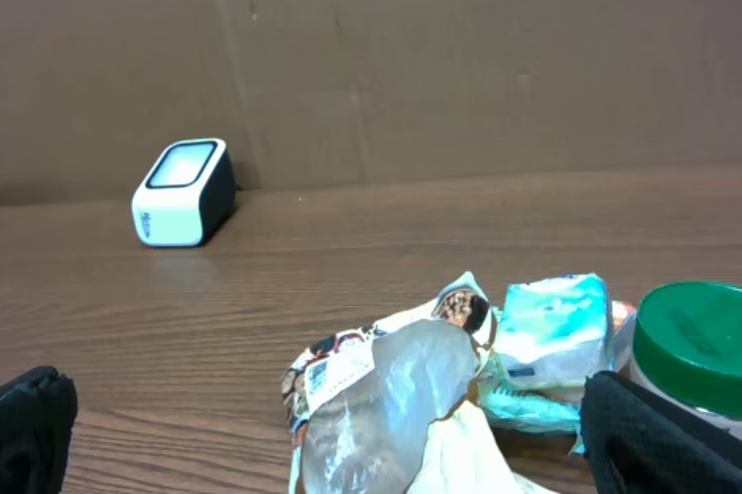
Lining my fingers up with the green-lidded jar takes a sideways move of 6.4 in right.
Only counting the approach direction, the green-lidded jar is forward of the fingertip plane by 3.9 in.
